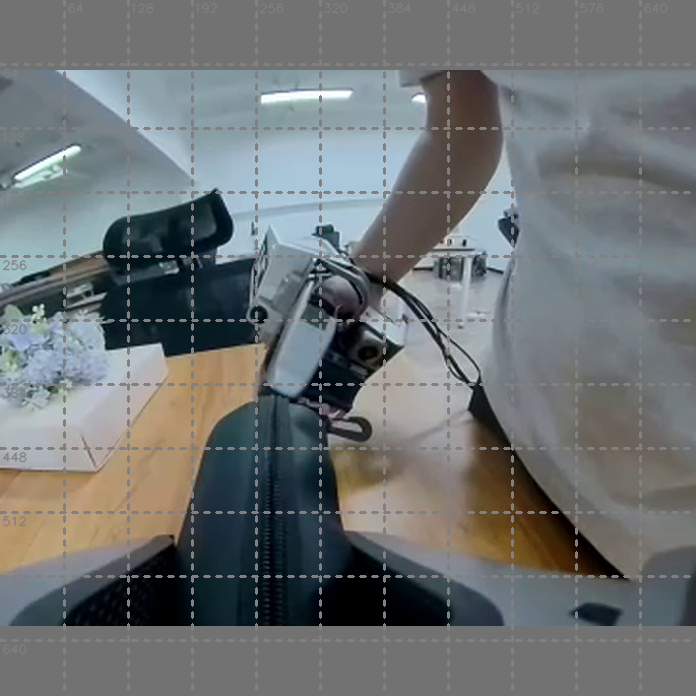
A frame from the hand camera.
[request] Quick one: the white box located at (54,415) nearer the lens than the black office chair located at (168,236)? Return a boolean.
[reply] true
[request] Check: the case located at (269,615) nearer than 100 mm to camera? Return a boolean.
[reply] true
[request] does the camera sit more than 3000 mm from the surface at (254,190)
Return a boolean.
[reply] true
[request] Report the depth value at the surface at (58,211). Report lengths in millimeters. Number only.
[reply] 3015
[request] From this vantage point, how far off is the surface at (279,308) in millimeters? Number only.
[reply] 247
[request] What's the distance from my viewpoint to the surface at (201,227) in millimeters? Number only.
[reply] 637
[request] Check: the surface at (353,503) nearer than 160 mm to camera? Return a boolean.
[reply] false
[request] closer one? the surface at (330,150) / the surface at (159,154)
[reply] surface at (159,154)
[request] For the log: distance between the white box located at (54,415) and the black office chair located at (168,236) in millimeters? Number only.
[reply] 583
